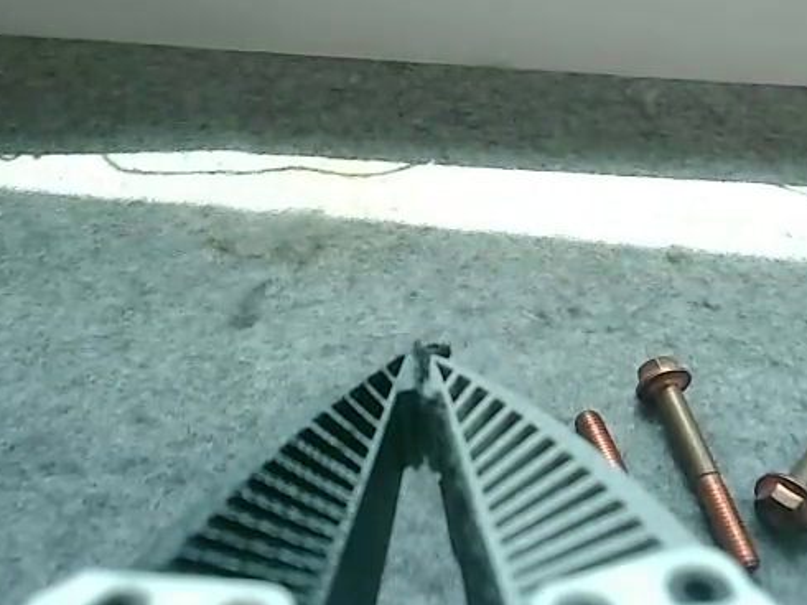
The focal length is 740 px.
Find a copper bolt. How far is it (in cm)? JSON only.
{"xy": [662, 376], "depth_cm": 26.8}
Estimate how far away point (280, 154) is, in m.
0.383
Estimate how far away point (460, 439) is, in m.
0.107
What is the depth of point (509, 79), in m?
0.459
